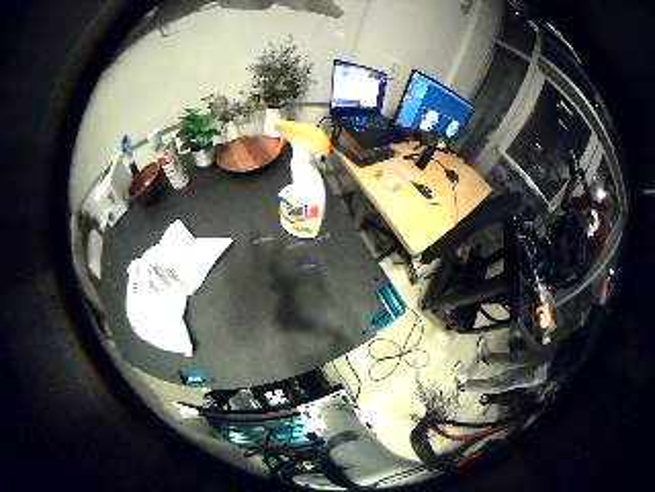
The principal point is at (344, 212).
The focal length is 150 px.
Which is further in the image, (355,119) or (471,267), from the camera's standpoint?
(471,267)

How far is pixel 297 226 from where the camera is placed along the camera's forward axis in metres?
0.361

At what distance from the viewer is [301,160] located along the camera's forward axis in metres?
0.238

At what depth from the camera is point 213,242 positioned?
299mm

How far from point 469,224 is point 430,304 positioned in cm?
71.3

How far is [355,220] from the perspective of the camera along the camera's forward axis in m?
0.922

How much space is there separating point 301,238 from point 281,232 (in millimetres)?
59

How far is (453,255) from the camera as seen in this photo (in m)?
1.223

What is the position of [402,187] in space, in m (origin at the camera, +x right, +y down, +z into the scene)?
(0.245, -0.095, 0.668)

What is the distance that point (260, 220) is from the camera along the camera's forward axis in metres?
0.398

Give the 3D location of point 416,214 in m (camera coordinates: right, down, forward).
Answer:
(0.271, 0.022, 0.577)

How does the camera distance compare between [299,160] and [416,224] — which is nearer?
[299,160]

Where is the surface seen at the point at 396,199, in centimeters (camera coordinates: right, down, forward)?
(19.3, -3.5, 60.1)

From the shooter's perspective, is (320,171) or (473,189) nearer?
(320,171)

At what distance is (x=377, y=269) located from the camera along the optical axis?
390mm

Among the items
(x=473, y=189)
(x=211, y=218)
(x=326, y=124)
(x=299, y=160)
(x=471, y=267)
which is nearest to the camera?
(x=299, y=160)

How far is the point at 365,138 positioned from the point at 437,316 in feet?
4.932

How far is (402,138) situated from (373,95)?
0.280 metres

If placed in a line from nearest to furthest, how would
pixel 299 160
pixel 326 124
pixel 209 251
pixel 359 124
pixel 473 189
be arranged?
pixel 299 160 → pixel 209 251 → pixel 359 124 → pixel 326 124 → pixel 473 189

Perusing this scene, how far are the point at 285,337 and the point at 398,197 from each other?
1.925ft

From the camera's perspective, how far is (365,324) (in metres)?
0.295

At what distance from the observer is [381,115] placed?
0.794 m

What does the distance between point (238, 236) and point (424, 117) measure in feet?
3.974
